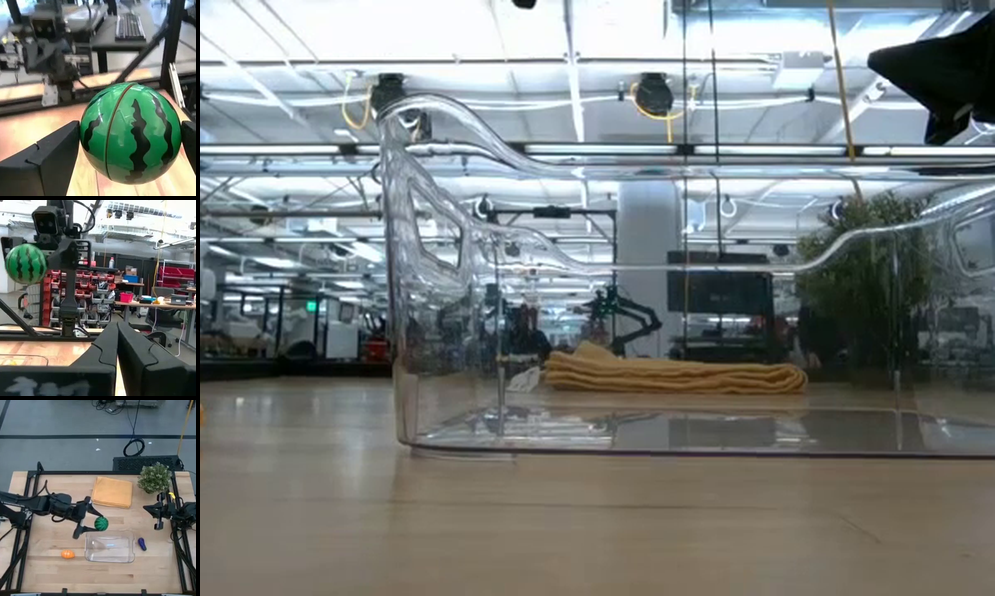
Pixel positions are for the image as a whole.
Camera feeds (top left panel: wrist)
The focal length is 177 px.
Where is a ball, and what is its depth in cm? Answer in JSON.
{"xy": [131, 133], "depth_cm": 8.5}
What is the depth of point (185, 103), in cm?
72.1
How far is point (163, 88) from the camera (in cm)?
65.1
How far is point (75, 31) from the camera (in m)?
0.80
